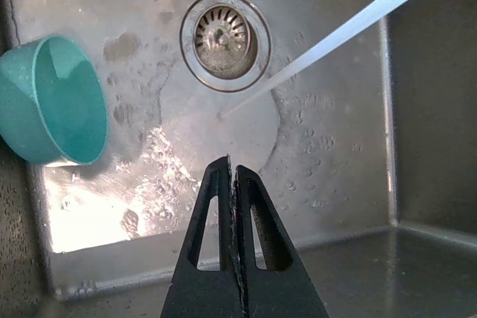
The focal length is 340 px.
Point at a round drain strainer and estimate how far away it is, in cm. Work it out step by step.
Pixel: (224, 43)
Opposite edges: (181, 43), (269, 43)
Apparent size = 269 - 181 = 88 px
Real size ≈ 9.4 cm
Distance from the camera = focal length · real size / apparent size = 340 · 9.4 / 88 = 36.3 cm
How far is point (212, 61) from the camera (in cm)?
34.0
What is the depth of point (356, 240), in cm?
38.0
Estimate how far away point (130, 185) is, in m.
0.323
